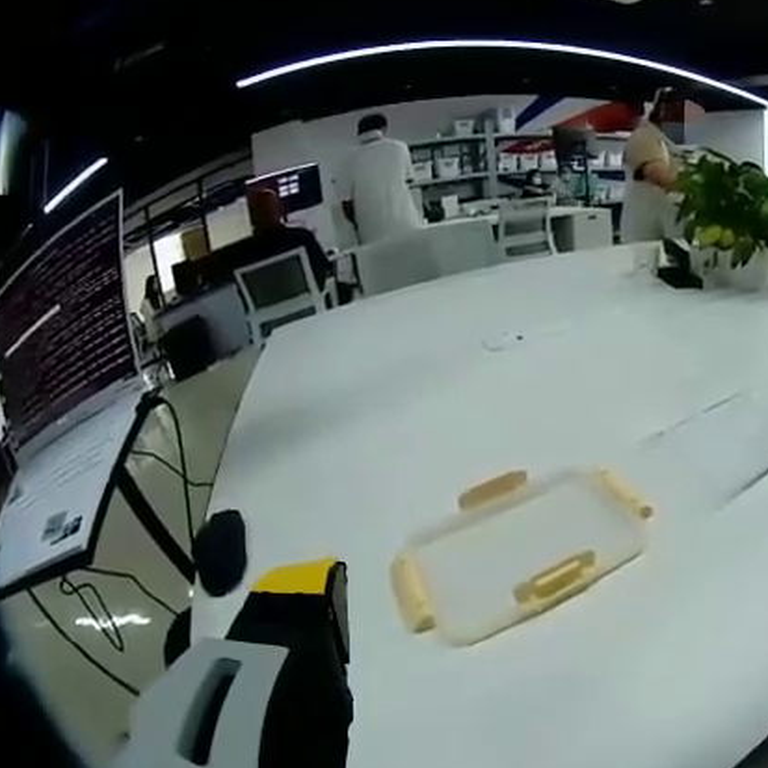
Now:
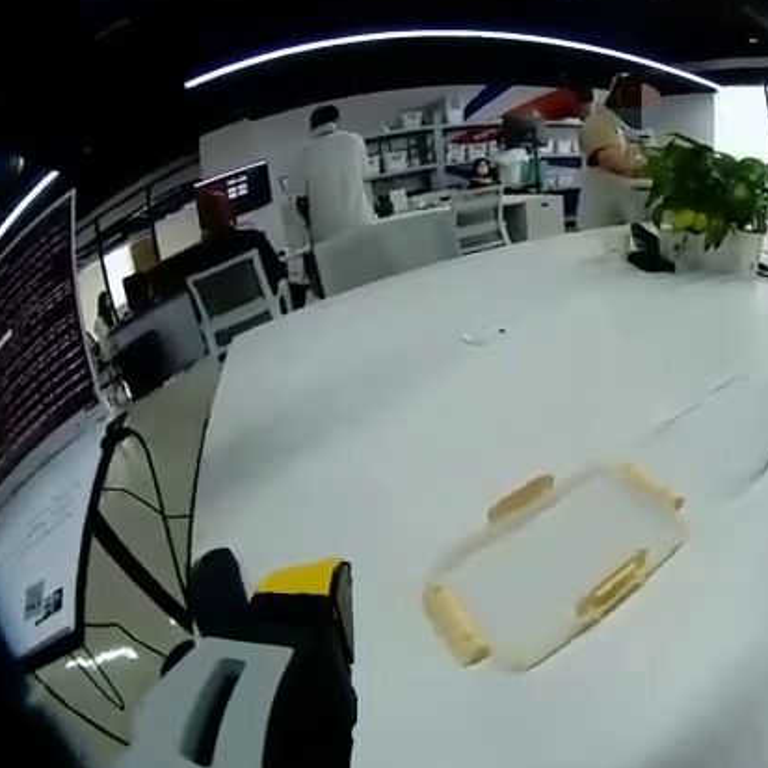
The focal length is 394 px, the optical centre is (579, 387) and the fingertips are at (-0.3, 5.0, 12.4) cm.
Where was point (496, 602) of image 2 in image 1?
[453, 581]
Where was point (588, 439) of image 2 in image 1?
[578, 443]
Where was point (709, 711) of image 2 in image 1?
[641, 711]
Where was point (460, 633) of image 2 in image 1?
[413, 602]
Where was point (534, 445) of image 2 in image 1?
[523, 445]
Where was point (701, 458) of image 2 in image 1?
[686, 470]
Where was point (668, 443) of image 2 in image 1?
[657, 452]
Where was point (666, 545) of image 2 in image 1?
[624, 551]
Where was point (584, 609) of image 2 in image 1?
[525, 596]
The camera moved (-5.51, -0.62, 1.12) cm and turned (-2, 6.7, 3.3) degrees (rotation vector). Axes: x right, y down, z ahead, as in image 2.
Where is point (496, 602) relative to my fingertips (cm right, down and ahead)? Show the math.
Match in image 1: (453, 581)
Lens distortion: significant, but it mostly cancels in the depth
Without the rotation = (453, 581) rotated by (2, -6.7, -3.3) degrees = (414, 581)
Parallax in x = 414 - 496 = -82 px
Pixels from centre = 414 - 579 = -165 px
Depth = (focal length * move right - pixels from centre * move ahead) / parallax = (394 * (-5.51) - (-165) * 1.12) / (-82) = (-2170.94 - (-184.8)) / (-82) = -1986.14 / (-82) = 24.2 cm
Right of the camera ~ -5.8 cm
Down from the camera ~ 15.1 cm
From the fingertips = (right, down, depth) - fingertips = (-5.8, 15.1, 24.2) - (-0.3, 5.0, 12.4) = (-5.5, 10.1, 11.8) cm
Is that point where the fingertips would close? no
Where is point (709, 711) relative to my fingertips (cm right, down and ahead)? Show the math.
Match in image 1: (641, 711)
Lens distortion: too large to triangulate
Depth ~ 16.0 cm
Right of the camera ~ 7.5 cm
Down from the camera ~ 18.7 cm
From the fingertips = (right, down, depth) - fingertips = (7.5, 18.7, 16.0) - (-0.3, 5.0, 12.4) = (7.8, 13.7, 3.6) cm
Is that point where the fingertips would close? no
